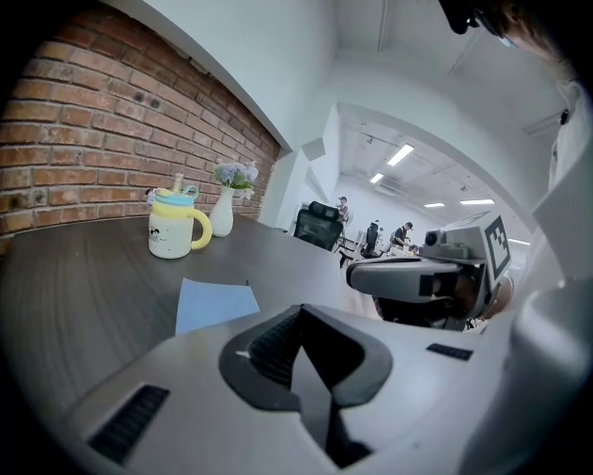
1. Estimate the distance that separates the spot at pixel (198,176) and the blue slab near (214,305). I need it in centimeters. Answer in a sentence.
The spot at pixel (198,176) and the blue slab near (214,305) sit about 71 centimeters from each other.
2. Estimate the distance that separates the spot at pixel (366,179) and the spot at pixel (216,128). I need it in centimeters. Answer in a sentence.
The spot at pixel (366,179) and the spot at pixel (216,128) sit about 557 centimeters from each other.
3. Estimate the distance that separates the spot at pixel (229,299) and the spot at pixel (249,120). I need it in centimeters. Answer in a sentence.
The spot at pixel (229,299) and the spot at pixel (249,120) sit about 105 centimeters from each other.
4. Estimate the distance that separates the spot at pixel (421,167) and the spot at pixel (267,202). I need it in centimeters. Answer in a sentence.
The spot at pixel (421,167) and the spot at pixel (267,202) sit about 457 centimeters from each other.
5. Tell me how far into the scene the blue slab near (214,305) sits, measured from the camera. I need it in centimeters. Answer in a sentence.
In this image, the depth of the blue slab near (214,305) is roughly 23 centimeters.
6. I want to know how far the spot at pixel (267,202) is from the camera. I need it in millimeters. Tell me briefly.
The depth of the spot at pixel (267,202) is 1374 millimeters.
